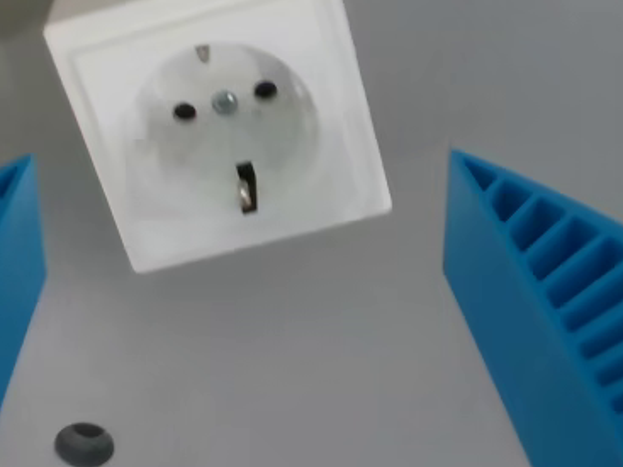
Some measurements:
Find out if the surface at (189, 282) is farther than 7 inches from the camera Yes
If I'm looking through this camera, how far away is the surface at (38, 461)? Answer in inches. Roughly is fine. About 12 inches
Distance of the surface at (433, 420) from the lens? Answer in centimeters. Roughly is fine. About 32 centimeters
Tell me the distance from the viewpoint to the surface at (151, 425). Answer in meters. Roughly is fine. About 0.31 meters
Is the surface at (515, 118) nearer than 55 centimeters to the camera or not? Yes
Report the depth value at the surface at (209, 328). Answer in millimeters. About 297 millimeters
